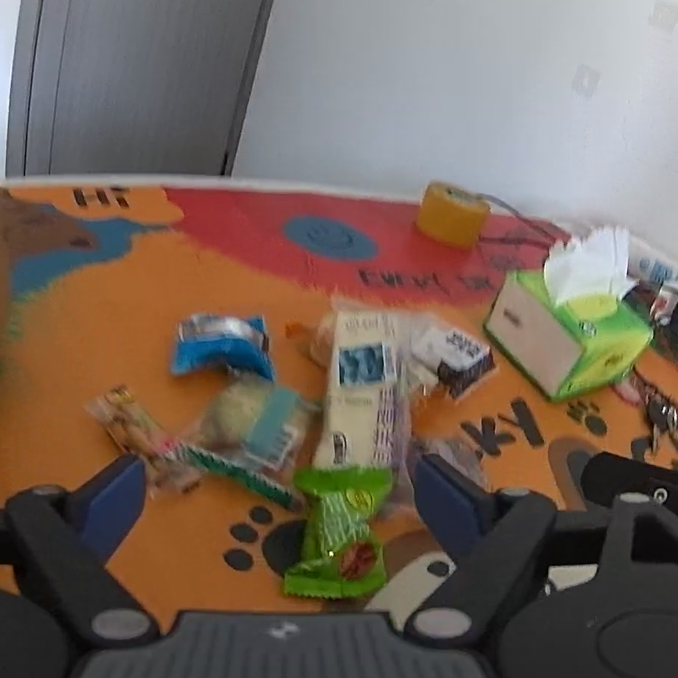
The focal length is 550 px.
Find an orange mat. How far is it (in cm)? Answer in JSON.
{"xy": [112, 312], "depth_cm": 34.7}
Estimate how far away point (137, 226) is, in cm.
45.0
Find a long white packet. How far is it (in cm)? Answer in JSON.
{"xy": [363, 389], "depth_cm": 28.3}
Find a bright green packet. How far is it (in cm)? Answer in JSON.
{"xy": [339, 533], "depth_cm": 22.1}
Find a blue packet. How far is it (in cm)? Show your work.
Pixel: (224, 345)
Endpoints: (222, 368), (225, 315)
Span in the image = √((225 - 222)² + (368 - 315)²) = 53 px
Actual span ≈ 3.0 cm
Distance from the camera = focal length · actual span / span in the image = 550 · 3.0 / 53 = 31.1 cm
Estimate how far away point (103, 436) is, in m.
0.263
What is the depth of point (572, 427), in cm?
36.9
